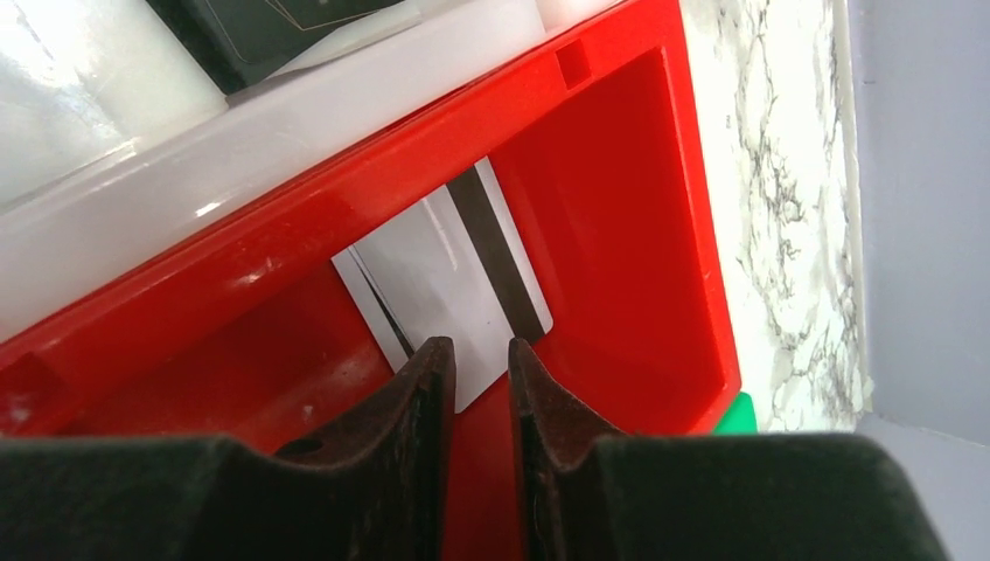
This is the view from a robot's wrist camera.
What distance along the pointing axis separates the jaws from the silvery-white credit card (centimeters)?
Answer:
2.7 centimeters
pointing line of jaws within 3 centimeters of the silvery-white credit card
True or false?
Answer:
true
